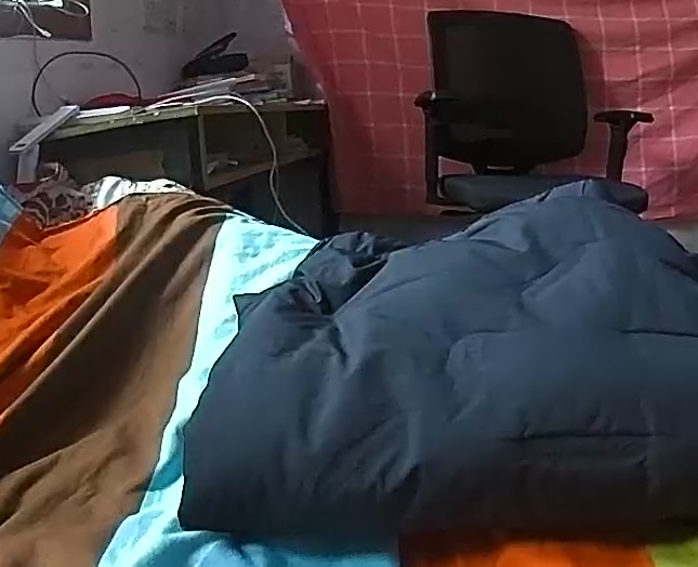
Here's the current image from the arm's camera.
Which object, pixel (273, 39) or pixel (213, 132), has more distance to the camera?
Pixel (273, 39)
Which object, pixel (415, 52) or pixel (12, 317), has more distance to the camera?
Pixel (415, 52)
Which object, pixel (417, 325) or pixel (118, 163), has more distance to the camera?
Pixel (118, 163)
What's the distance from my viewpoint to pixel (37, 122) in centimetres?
Approx. 116.2 centimeters
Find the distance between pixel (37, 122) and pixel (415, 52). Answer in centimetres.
Approx. 114.9 centimeters
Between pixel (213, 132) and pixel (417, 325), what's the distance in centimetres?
Approx. 87.2 centimeters
